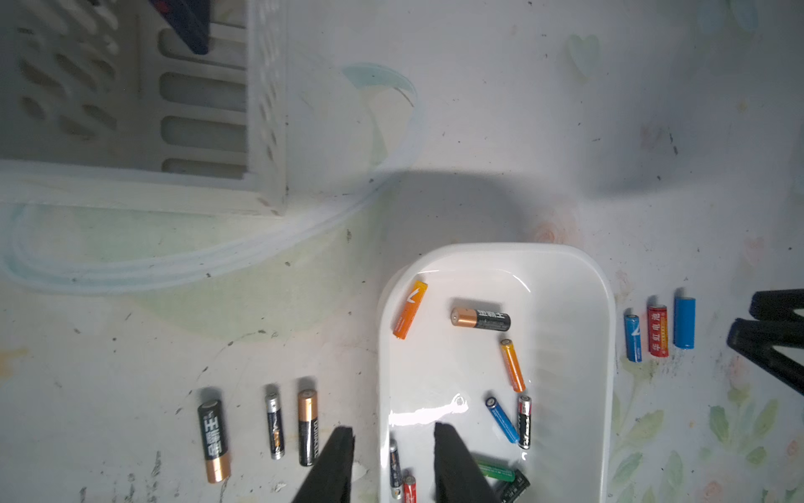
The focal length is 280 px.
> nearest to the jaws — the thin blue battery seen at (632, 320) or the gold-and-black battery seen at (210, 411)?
gold-and-black battery
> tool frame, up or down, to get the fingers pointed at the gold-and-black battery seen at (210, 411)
down
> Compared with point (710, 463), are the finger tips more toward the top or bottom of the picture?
top
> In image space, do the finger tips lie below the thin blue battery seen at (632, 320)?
yes
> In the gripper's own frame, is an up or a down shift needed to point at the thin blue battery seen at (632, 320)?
down
